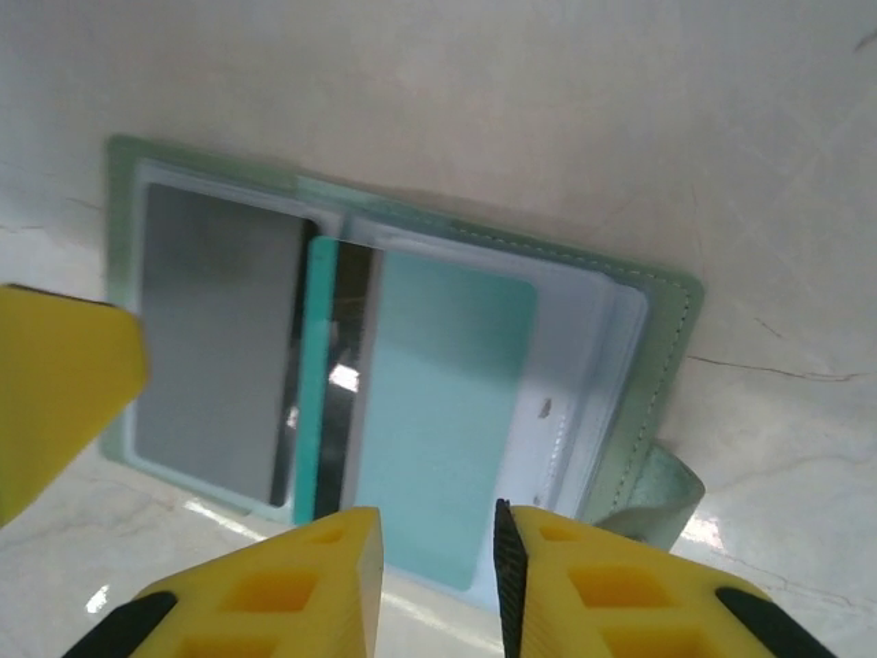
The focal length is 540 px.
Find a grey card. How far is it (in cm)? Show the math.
Pixel: (221, 344)
Endpoints: (200, 481), (232, 201)
Size in the image = sqrt((232 - 200)^2 + (481 - 201)^2) = 282 px
True size ≈ 8.7 cm
Depth = focal length * true size / size in the image = 540 * 8.7 / 282 = 16.7 cm
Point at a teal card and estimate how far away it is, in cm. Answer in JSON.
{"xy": [446, 413], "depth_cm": 13.4}
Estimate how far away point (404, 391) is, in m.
0.137
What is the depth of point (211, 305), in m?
0.152
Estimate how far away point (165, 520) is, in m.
0.191
